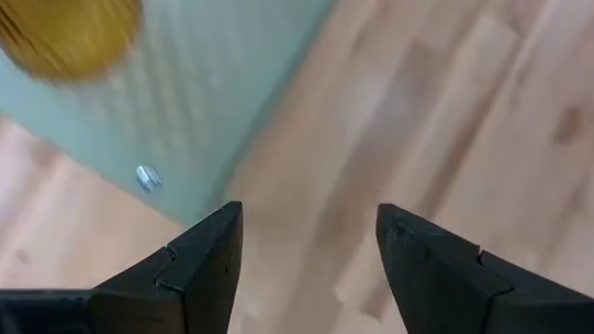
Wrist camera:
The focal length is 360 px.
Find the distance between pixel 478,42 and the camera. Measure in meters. approx. 0.322m
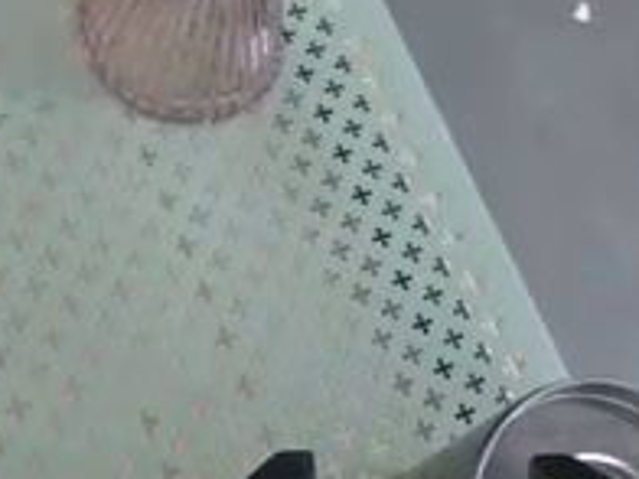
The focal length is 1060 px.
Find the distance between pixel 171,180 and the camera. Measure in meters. approx. 0.335m
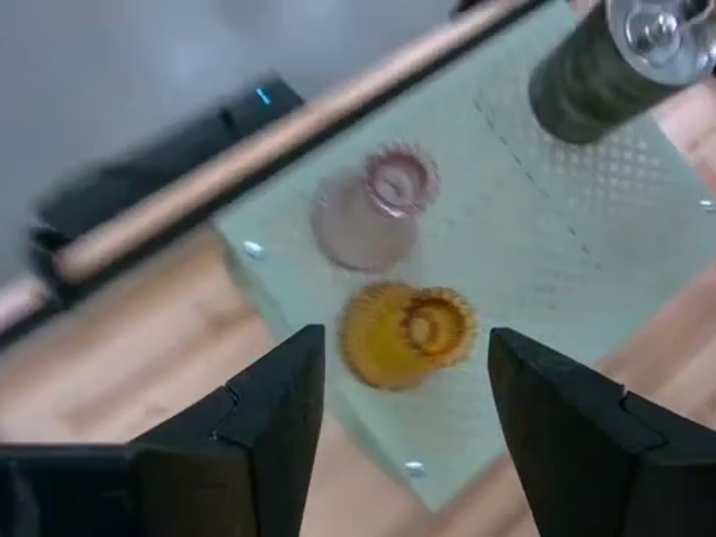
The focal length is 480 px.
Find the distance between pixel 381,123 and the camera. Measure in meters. approx. 0.331m
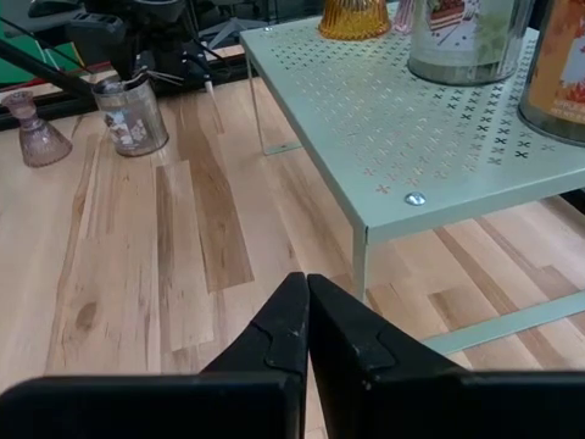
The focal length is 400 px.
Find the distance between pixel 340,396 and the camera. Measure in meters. approx. 0.073m
